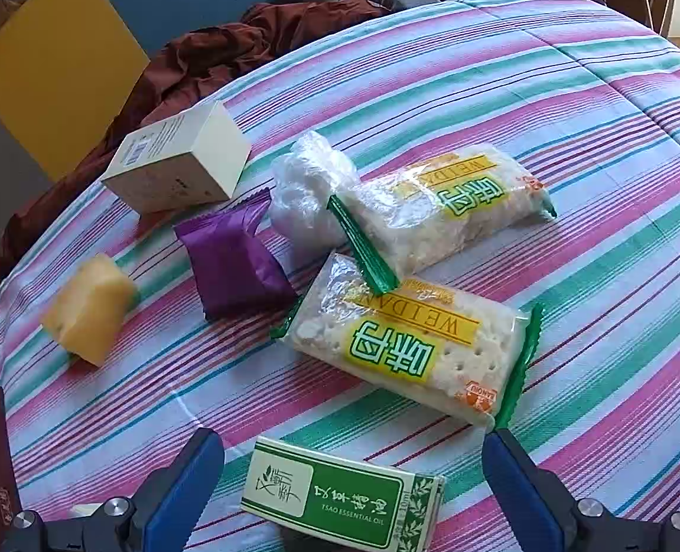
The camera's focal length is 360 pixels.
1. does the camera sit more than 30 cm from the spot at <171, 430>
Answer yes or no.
no
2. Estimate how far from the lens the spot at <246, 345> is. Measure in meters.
About 0.182 m.
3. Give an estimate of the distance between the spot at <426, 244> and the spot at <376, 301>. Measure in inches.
About 1.3 in, straight-line.
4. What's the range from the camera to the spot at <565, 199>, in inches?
6.8 in from the camera.
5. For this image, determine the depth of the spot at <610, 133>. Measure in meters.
0.187 m or so.
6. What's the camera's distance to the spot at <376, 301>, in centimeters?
The depth is 15.1 cm.
